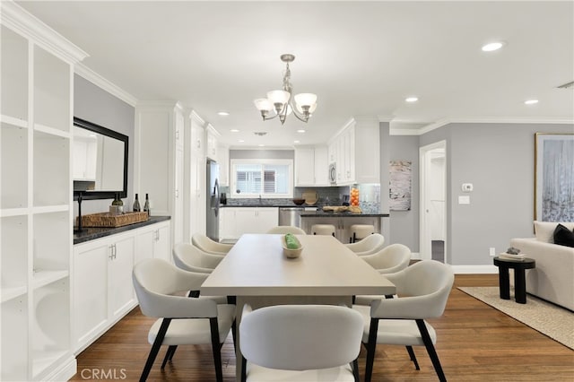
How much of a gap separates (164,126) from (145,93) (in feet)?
1.74

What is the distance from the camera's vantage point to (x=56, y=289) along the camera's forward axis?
231 cm

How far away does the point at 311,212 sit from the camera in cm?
493

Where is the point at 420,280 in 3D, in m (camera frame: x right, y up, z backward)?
(0.88, -0.59, -2.25)

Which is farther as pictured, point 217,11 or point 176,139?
point 176,139

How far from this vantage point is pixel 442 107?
464cm

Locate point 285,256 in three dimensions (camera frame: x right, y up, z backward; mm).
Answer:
(-9, -462, -2373)

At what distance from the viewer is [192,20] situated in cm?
224

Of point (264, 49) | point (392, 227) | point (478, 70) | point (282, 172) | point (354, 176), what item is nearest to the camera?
point (264, 49)

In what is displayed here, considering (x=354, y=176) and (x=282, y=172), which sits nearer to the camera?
(x=354, y=176)

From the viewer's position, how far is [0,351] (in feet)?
6.30

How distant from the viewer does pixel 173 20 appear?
224cm

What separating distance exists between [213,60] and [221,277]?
1.98 m

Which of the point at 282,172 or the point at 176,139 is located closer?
the point at 176,139

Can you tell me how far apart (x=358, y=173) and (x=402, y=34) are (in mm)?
2829

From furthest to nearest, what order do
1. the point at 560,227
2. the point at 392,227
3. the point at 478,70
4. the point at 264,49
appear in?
the point at 392,227, the point at 560,227, the point at 478,70, the point at 264,49

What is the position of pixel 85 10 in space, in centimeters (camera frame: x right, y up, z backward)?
(-126, 113, -212)

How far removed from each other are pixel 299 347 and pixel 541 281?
386 cm

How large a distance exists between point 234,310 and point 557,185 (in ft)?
18.4

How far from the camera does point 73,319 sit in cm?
237

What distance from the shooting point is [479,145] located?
5.32 m

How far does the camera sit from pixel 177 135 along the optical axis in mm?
4508

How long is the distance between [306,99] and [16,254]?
215 cm
